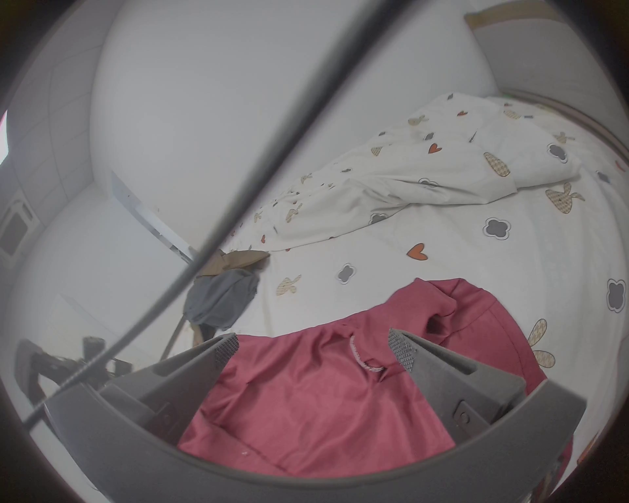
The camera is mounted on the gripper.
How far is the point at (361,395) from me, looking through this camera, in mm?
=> 165 mm
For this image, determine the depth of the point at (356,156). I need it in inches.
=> 23.9 in
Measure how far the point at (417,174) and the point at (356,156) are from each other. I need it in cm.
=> 38.6 cm
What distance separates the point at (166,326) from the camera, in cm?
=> 215.3 cm
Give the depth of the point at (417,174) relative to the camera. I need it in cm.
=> 29.2 cm
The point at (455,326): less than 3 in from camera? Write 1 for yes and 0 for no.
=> 0
